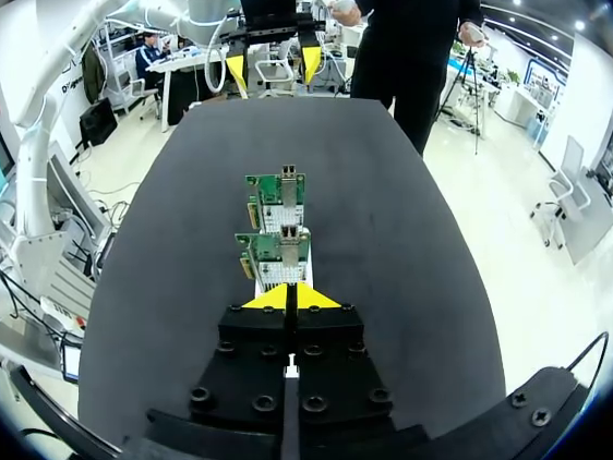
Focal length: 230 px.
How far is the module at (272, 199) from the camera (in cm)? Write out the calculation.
Physical size: about 6.4 cm
Endpoints: (248, 200), (304, 198)
Apparent size = sqrt((304 - 248)^2 + (200 - 198)^2) = 56 px
Distance from the camera = focal length * physical size / apparent size = 230 * 6.4 / 56 = 26.3 cm
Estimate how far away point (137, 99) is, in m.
2.907
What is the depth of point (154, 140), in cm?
205.8
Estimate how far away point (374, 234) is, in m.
0.361
